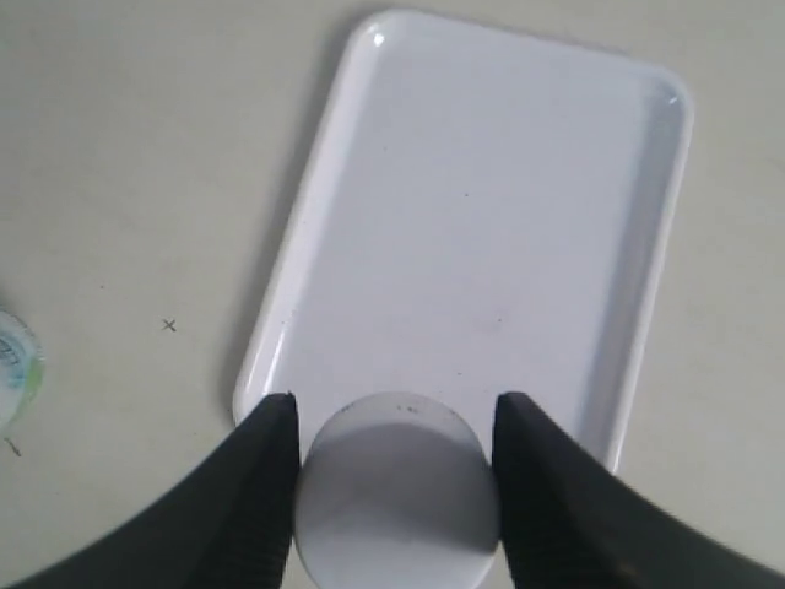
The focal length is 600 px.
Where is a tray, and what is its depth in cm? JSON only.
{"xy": [472, 250], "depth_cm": 32.3}
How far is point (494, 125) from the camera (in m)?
0.333
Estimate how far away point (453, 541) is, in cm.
6.9
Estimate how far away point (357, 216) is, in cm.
33.0
